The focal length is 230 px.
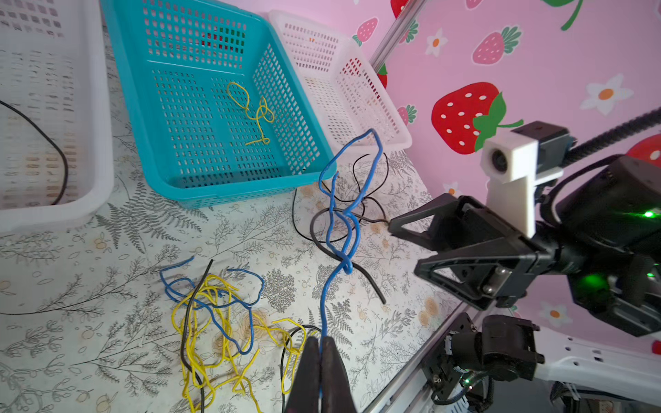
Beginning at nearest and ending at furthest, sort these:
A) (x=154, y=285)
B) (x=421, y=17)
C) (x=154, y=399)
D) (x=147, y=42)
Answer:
(x=154, y=399), (x=154, y=285), (x=147, y=42), (x=421, y=17)

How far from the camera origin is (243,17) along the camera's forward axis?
0.435 meters

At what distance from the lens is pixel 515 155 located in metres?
0.175

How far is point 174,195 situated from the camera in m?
0.243

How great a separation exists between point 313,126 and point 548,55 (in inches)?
21.22

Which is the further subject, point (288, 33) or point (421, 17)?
point (421, 17)

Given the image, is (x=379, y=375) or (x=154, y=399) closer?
(x=154, y=399)

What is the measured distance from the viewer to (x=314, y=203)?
1.534 feet

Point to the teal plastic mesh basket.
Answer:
(232, 194)

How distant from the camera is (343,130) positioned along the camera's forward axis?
0.604 m

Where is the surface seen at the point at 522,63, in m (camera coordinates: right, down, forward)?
(0.462, -0.328, 0.529)

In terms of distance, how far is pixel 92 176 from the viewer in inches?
8.78

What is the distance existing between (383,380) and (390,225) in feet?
0.939

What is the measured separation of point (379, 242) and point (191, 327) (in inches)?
14.78

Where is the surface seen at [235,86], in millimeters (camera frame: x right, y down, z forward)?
(-178, -256, 486)

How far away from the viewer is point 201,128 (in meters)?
0.407

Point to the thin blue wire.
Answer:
(331, 229)

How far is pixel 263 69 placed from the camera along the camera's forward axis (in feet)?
1.568

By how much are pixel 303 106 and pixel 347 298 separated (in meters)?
0.332

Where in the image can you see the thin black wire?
[374,284]
